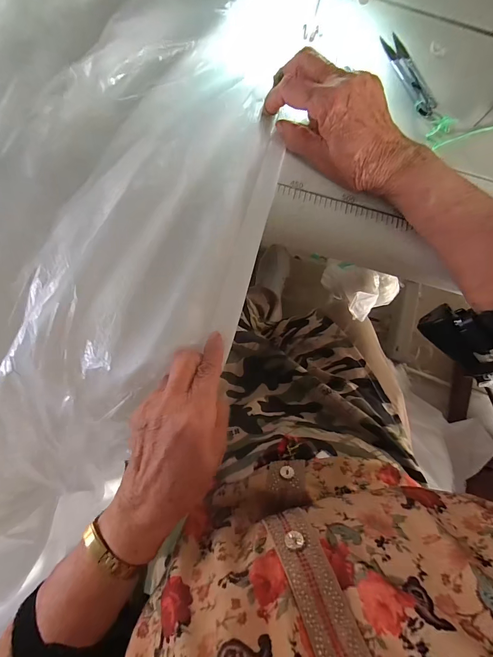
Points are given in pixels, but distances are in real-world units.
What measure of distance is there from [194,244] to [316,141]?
0.138 meters

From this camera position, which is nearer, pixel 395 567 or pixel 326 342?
pixel 395 567

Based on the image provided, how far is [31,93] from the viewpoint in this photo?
0.814 feet

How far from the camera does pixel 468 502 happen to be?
9.13 inches

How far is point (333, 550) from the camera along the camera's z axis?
0.208m

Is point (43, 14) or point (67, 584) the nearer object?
point (67, 584)

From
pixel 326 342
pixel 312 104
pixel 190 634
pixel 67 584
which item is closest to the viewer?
pixel 190 634

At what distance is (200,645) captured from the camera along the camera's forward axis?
0.179 m

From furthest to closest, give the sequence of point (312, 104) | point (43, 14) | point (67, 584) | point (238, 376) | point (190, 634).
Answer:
point (238, 376) → point (43, 14) → point (312, 104) → point (67, 584) → point (190, 634)

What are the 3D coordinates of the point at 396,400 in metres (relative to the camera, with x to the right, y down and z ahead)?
(0.214, 0.103, 0.455)

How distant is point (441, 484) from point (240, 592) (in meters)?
0.715

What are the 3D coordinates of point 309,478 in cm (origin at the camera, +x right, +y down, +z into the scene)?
(5.2, 12.5, 26.5)

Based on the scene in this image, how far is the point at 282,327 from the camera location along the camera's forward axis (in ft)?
2.027

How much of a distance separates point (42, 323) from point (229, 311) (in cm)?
14.2

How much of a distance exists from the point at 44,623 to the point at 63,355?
177mm

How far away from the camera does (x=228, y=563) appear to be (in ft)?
0.677

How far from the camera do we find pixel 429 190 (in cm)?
25.6

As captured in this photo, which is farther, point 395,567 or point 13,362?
point 13,362

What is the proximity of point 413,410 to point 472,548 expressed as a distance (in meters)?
0.618

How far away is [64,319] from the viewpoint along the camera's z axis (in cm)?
24.2

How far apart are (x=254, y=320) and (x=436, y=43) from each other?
19.41 inches

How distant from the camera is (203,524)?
251 mm

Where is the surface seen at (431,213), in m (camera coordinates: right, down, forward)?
(0.151, -0.093, 0.260)
